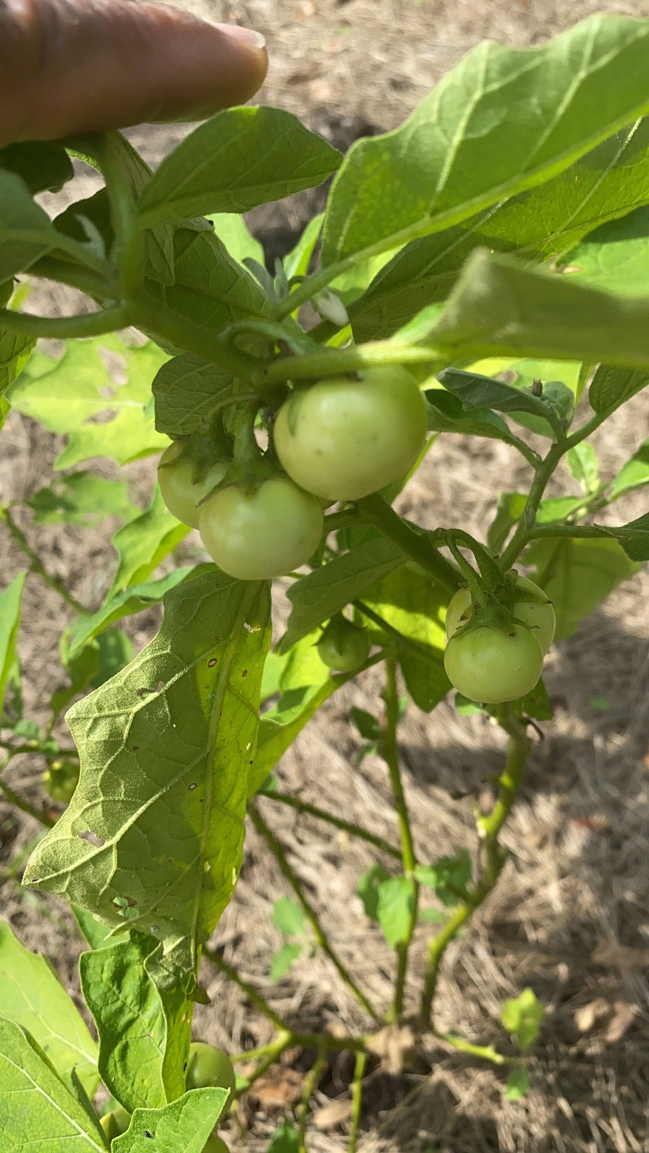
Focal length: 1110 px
### Is the unripe fruit at (352, 433)'s width under 0.01m? True or false?
False.

### Depth to the green leaf at (165, 769), please.
From the lens, the green leaf at (165, 769) is about 0.244m away.

### real length of the cluster of green fruit at (306, 474)?
A ruler laid along the cluster of green fruit at (306, 474) would read about 0.044m.

